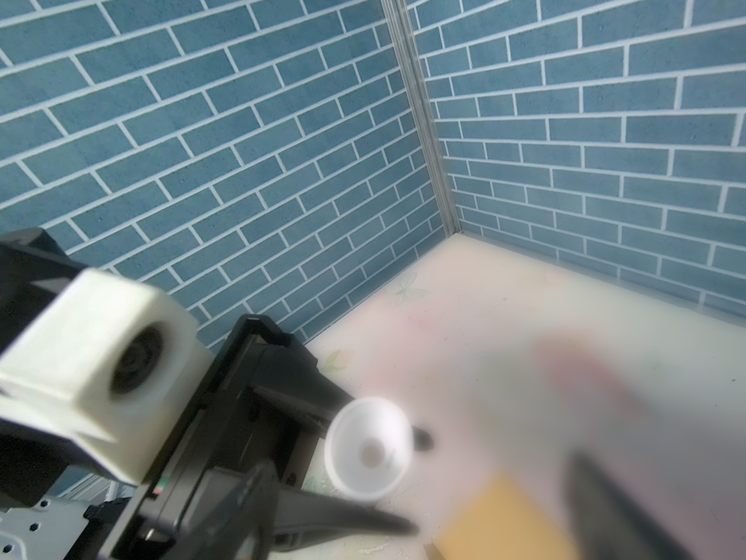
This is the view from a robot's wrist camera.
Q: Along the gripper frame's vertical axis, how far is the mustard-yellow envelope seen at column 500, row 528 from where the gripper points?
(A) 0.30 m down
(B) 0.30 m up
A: A
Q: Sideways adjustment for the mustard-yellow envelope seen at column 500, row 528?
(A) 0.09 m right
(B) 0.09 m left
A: A
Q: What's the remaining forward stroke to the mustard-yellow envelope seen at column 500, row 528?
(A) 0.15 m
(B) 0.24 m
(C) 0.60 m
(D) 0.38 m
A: A
